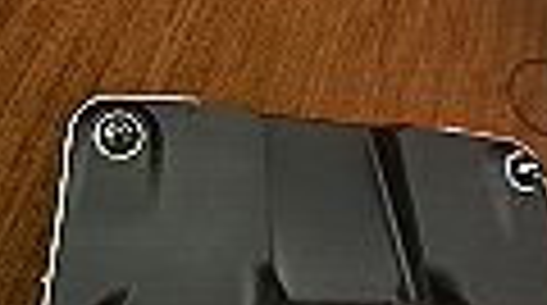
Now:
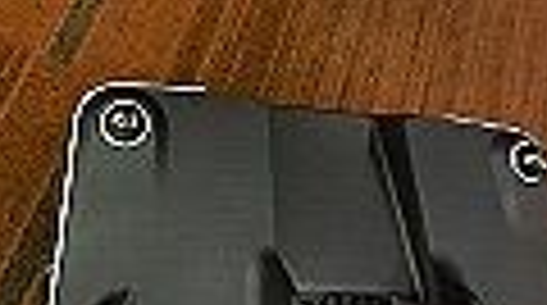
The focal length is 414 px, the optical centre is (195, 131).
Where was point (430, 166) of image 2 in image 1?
[425, 177]
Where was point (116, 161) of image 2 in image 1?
[110, 173]
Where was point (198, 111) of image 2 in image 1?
[193, 123]
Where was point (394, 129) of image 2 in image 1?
[389, 140]
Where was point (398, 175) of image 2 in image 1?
[394, 187]
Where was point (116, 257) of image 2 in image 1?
[111, 270]
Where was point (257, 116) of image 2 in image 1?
[252, 127]
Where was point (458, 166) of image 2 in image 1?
[452, 177]
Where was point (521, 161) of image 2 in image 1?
[515, 170]
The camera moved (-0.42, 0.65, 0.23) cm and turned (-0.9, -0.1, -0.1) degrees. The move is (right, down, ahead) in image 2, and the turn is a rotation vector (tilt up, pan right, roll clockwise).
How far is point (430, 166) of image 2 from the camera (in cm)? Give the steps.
In image 1: (425, 177)
Lens distortion: small
With the camera's turn undone = (425, 177) rotated by (0.9, 0.1, 0.1) degrees = (425, 171)
Shift in x = 425 − 430 = -5 px, too small to triangulate
Depth ≈ 52.7 cm
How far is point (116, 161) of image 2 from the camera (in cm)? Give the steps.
In image 1: (110, 173)
Lens distortion: small
With the camera's turn undone = (110, 173) rotated by (0.9, 0.1, 0.1) degrees = (111, 166)
Shift in x = 111 − 116 = -5 px, too small to triangulate
Depth ≈ 44.1 cm
